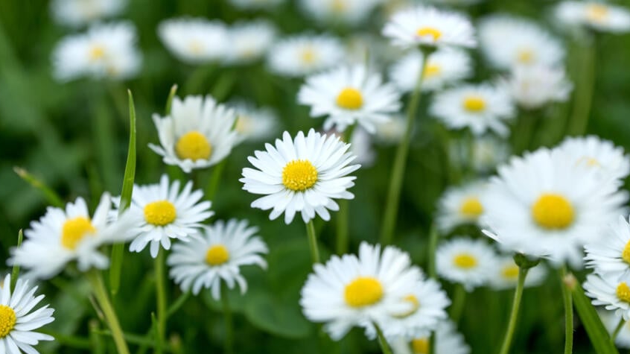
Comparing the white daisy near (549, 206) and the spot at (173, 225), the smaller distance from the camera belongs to the white daisy near (549, 206).
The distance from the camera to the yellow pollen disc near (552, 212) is 18.6 cm.
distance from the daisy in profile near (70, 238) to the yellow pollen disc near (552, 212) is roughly 8.7 cm
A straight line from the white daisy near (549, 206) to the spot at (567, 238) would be 0.6 cm long.
